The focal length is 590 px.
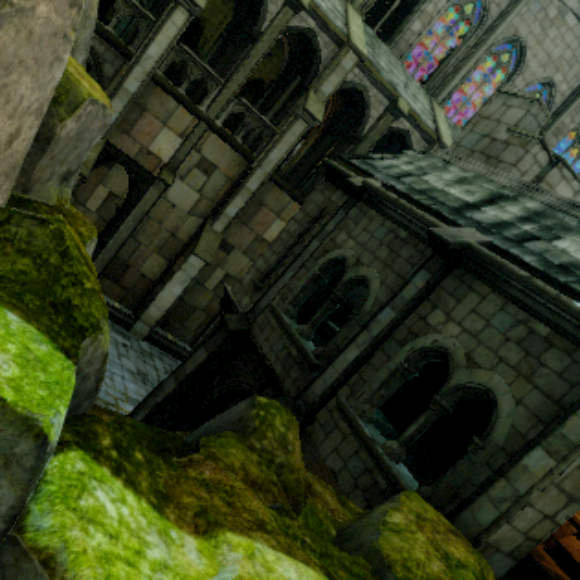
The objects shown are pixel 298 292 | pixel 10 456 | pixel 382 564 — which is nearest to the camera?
pixel 10 456

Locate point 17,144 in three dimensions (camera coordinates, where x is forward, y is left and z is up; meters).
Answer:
(4.71, 2.30, 1.22)

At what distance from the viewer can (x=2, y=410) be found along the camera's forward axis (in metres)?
2.13

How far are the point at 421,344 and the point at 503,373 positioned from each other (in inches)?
63.2

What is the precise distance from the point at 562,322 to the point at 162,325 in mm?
19245

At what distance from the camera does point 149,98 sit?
21.2 meters

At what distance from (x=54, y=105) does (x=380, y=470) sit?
6.98 metres

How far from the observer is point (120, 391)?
62.8 feet

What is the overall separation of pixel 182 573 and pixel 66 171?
4.86 meters

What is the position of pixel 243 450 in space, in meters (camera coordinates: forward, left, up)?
(6.22, 0.53, -1.73)

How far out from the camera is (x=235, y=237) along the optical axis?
2492cm

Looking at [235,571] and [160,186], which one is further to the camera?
[160,186]

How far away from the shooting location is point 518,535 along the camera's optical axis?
7.81 m

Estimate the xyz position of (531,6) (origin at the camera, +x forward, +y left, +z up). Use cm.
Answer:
(2877, -1040, 1253)

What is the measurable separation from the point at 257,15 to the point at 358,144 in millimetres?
6526

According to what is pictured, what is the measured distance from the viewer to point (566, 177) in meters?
16.0

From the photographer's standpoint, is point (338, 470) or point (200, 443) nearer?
point (200, 443)

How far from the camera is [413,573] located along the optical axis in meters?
5.61

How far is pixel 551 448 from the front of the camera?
25.4 ft

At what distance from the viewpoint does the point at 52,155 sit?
5592 millimetres

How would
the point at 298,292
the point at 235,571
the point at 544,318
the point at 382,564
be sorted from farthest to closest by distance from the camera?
the point at 298,292
the point at 544,318
the point at 382,564
the point at 235,571

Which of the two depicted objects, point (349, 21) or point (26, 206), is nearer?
point (26, 206)

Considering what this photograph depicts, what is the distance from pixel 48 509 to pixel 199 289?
2323 cm
